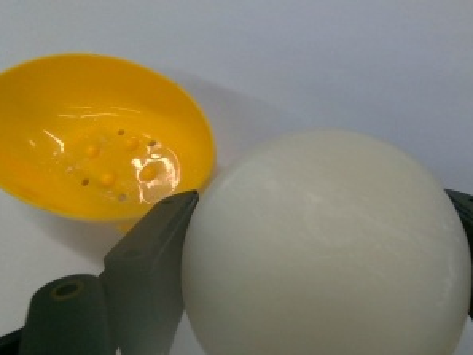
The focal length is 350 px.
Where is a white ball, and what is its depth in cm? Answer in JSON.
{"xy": [327, 274], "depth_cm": 6.8}
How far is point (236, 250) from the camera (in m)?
0.072
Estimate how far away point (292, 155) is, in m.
0.078
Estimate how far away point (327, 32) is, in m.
0.228
